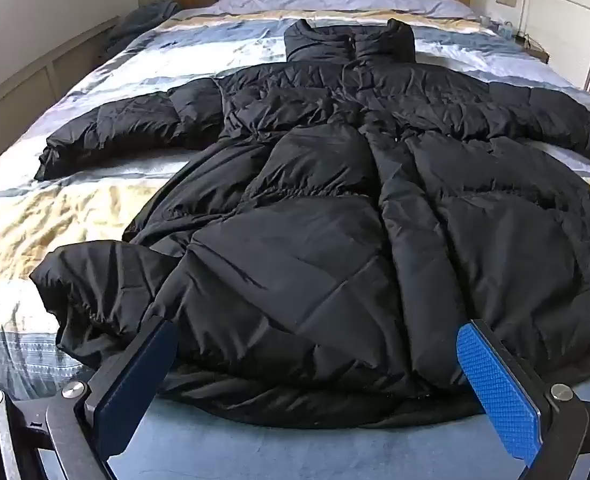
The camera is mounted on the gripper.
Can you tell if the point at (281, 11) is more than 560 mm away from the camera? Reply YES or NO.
YES
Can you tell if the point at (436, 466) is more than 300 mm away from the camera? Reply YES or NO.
NO
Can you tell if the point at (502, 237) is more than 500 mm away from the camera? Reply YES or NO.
NO
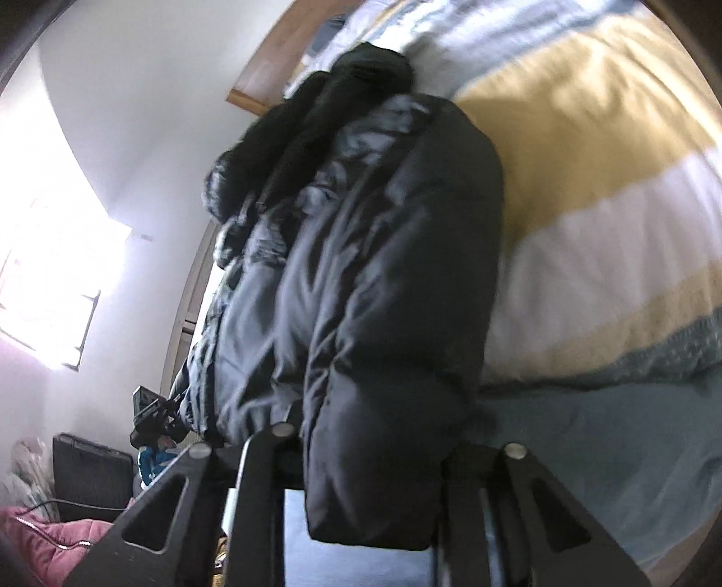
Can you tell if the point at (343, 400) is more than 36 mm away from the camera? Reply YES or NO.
YES
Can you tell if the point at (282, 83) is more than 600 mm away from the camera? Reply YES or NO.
YES
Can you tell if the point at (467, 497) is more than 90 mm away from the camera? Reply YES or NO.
NO
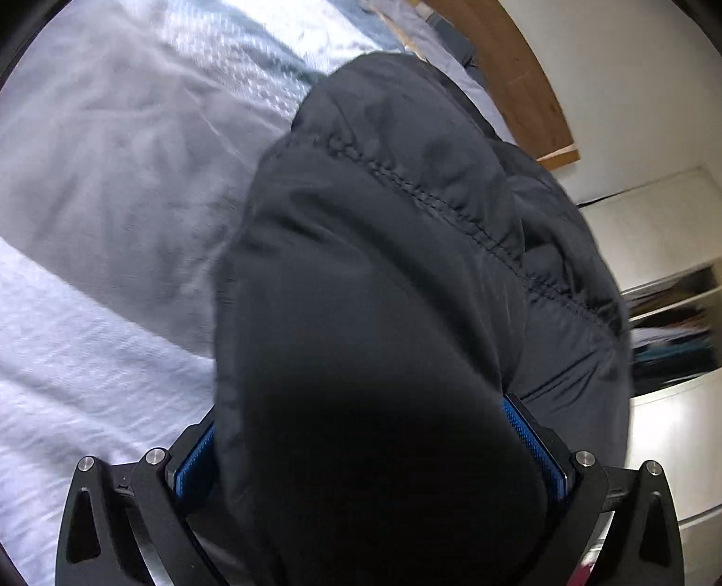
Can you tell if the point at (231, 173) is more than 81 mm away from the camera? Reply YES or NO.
YES
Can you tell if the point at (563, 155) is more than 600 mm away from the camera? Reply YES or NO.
YES
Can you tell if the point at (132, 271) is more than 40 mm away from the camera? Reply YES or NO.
YES
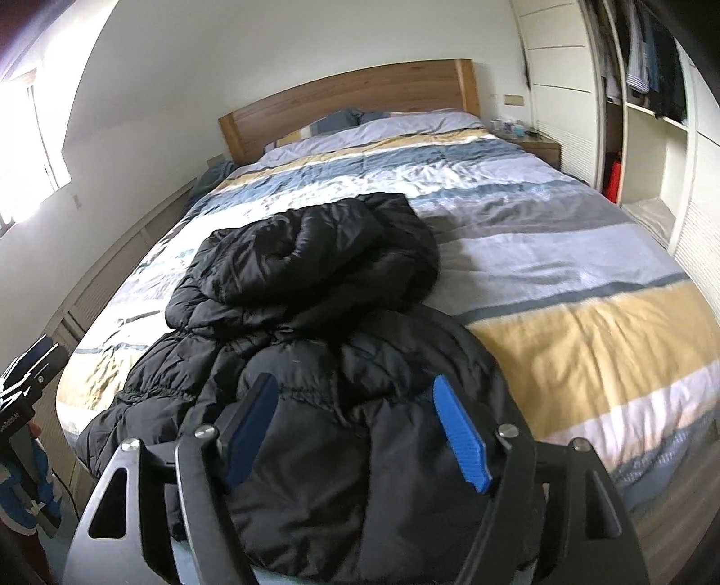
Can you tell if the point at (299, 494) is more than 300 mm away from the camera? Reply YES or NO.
NO
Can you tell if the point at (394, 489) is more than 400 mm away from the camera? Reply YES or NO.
NO
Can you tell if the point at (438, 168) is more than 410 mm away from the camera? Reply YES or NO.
YES
